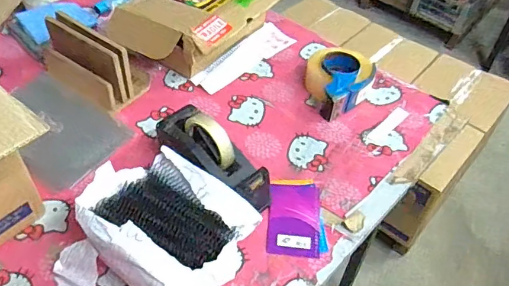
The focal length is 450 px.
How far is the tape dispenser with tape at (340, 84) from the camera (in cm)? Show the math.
Edges: (332, 47), (332, 120)
Physical size: about 14.9 cm
Apparent size = 120 - 47 = 73 px
Depth = focal length * physical size / apparent size = 450 * 14.9 / 73 = 91.8 cm
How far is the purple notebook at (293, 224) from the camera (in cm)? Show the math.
Edges: (294, 183), (295, 256)
Physical size: about 11.7 cm
Apparent size = sqrt((295 - 294)^2 + (256 - 183)^2) = 73 px
Depth = focal length * physical size / apparent size = 450 * 11.7 / 73 = 72.1 cm
